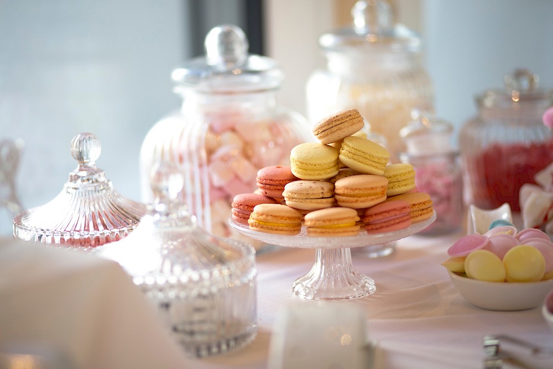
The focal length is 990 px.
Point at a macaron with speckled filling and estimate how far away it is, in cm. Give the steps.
Location: (360, 191)
Endpoints: (334, 194), (386, 187)
Size in the image = sqrt((386 - 334)^2 + (194 - 187)^2) = 52 px
True size: about 4.3 cm
Distance = focal length * true size / size in the image = 990 * 4.3 / 52 = 81.9 cm
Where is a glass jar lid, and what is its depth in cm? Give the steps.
Location: (175, 241)
Endpoints: (139, 224), (240, 269)
Size in the image = sqrt((240 - 139)^2 + (269 - 224)^2) = 111 px
True size: about 8.5 cm
Distance = focal length * true size / size in the image = 990 * 8.5 / 111 = 75.8 cm
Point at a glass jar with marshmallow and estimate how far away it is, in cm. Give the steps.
Location: (223, 128)
Endpoints: (198, 224), (241, 30)
Size in the image = sqrt((241 - 198)^2 + (224 - 30)^2) = 199 px
True size: about 20.9 cm
Distance = focal length * true size / size in the image = 990 * 20.9 / 199 = 104.0 cm
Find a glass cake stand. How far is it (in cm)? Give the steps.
Location: (333, 259)
Endpoints: (231, 226), (434, 219)
Size in the image = sqrt((434 - 231)^2 + (226 - 219)^2) = 203 px
True size: about 18.0 cm
Distance = focal length * true size / size in the image = 990 * 18.0 / 203 = 87.8 cm
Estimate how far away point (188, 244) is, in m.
0.76
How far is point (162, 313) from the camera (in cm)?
73.3
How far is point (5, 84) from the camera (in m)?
1.28
